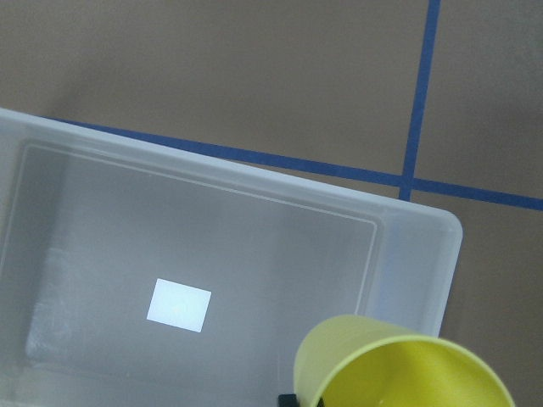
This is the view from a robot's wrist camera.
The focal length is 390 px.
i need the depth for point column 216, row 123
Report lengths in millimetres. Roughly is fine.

around 320 mm

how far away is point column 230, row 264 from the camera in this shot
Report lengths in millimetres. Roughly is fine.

around 325 mm

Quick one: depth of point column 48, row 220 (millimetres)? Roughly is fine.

around 314 mm

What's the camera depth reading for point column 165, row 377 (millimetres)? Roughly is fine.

around 324 mm

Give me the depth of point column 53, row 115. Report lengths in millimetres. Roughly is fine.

around 312 mm

